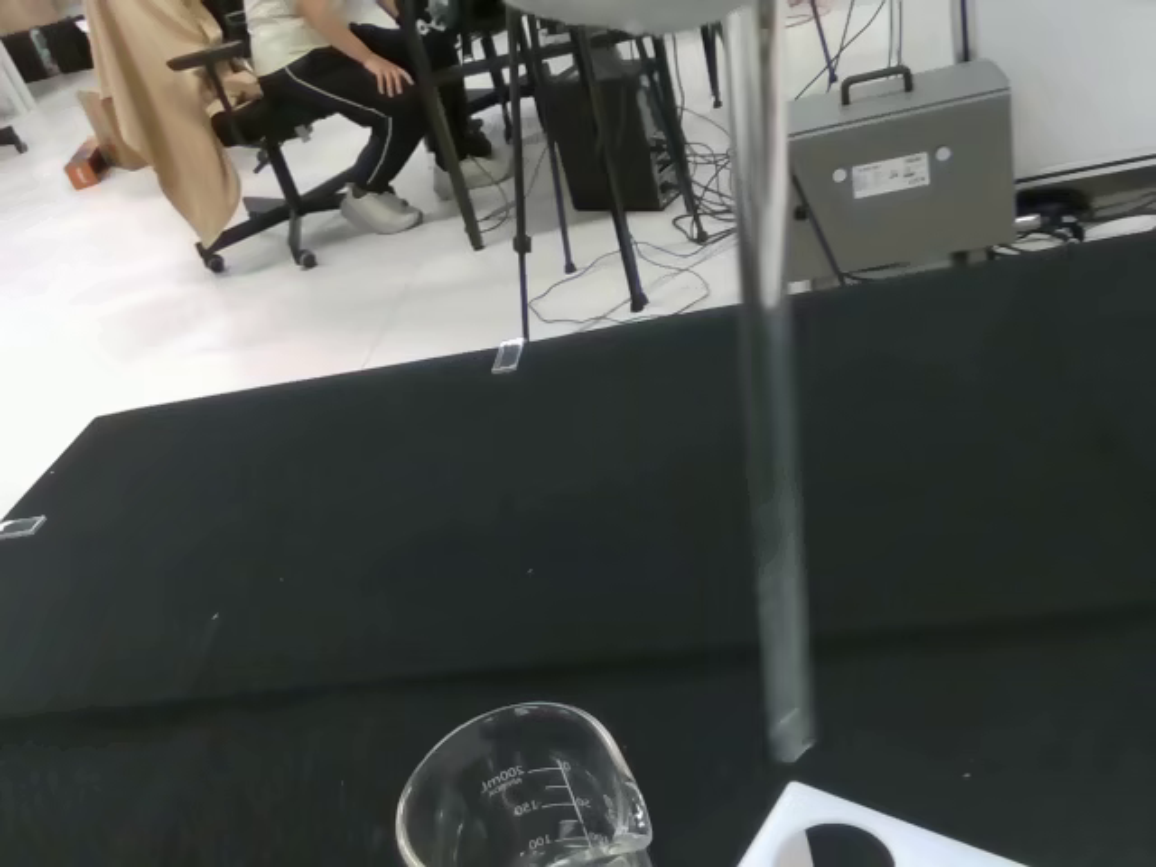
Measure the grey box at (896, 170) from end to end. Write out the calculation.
Physical size ≈ 38.9 cm
Edge pixels: (805, 189), (1010, 148)
Apparent size = √((1010 − 805)² + (189 − 148)²) = 209 px
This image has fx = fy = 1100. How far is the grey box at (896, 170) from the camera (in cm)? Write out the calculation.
Depth = focal length × physical size / apparent size = 1100 × 38.9 / 209 = 204.7 cm
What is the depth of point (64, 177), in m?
5.178
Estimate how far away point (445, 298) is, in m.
2.883
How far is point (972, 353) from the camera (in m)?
0.644
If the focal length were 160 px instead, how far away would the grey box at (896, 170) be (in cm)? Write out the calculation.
Depth = focal length × physical size / apparent size = 160 × 38.9 / 209 = 29.8 cm
